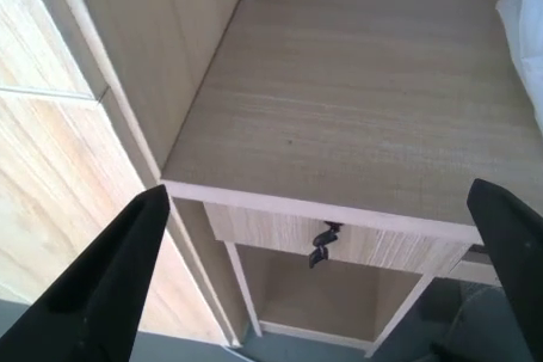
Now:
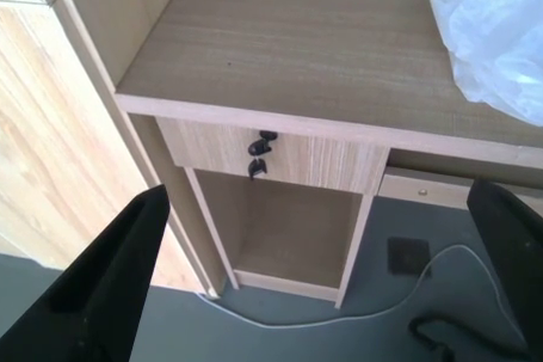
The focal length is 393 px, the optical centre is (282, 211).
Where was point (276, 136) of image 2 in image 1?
[341, 226]
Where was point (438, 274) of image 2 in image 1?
[472, 319]
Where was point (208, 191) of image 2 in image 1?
[246, 261]
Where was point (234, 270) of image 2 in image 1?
[260, 321]
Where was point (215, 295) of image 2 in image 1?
[237, 344]
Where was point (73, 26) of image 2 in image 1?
[121, 117]
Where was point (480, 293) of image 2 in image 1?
[517, 340]
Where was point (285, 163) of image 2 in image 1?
[347, 247]
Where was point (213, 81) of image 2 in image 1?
[273, 165]
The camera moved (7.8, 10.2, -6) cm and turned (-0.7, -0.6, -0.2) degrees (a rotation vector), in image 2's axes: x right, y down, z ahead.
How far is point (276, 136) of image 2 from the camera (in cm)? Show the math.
Same point in image 1: (341, 226)
Lens distortion: small
Corrected for the turn = (341, 226) rotated by (0.7, 0.6, 0.2) degrees = (345, 221)
Parallax in y = 221 - 136 = 85 px
Pixels from centre = 221 - 211 = 10 px
Depth = (focal length * move down - pixels from centre * move ahead) / parallax = (393 * 10.2 - 10 * (-6)) / 85 = (4008.6 - (-60)) / 85 = 4068.6 / 85 = 47.9 cm
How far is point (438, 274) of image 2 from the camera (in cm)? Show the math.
Same point in image 1: (472, 319)
Lens distortion: small
Corrected for the turn = (472, 319) rotated by (0.7, 0.6, 0.2) degrees = (476, 315)
Parallax in y = 315 - 274 = 41 px
Pixels from centre = 315 - 211 = 104 px
Depth = (focal length * move down - pixels from centre * move ahead) / parallax = (393 * 10.2 - 104 * (-6)) / 41 = (4008.6 - (-624)) / 41 = 4632.6 / 41 = 113.0 cm
